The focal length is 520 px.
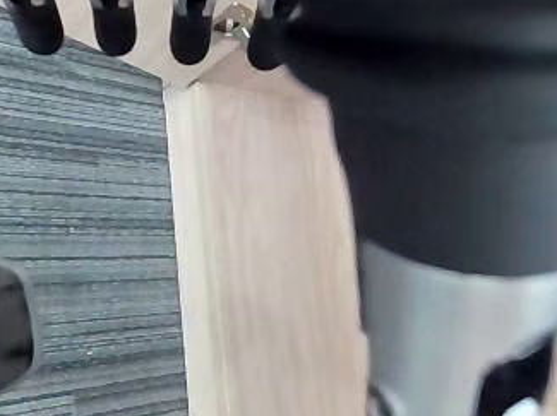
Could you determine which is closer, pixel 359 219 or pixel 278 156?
pixel 359 219

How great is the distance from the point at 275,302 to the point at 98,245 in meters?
0.182

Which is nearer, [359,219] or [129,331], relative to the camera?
[359,219]

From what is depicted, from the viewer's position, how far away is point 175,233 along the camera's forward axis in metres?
0.538

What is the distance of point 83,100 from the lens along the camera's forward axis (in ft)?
1.626

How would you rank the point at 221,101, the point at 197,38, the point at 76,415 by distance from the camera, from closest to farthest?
the point at 197,38 → the point at 76,415 → the point at 221,101

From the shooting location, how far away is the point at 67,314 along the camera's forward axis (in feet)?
1.468

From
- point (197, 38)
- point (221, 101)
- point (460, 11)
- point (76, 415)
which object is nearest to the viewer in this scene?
point (460, 11)

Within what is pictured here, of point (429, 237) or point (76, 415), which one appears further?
point (76, 415)

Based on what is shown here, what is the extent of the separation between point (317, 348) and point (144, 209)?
22.5cm

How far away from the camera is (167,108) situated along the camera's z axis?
56.1cm

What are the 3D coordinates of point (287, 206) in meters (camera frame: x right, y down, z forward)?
(0.007, -0.003, 0.568)

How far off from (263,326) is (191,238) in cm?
10.9

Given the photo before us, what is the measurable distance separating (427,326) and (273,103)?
0.546 meters

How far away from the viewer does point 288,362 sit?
525mm

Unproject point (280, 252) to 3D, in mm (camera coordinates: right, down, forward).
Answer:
(-1, 45, 547)

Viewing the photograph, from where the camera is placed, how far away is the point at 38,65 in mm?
469

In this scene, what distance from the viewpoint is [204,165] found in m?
0.516

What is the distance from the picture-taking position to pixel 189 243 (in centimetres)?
52.4

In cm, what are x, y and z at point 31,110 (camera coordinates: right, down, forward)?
(-23.5, -9.3, 45.7)

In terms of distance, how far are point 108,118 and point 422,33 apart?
20.01 inches

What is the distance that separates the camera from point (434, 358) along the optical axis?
57mm
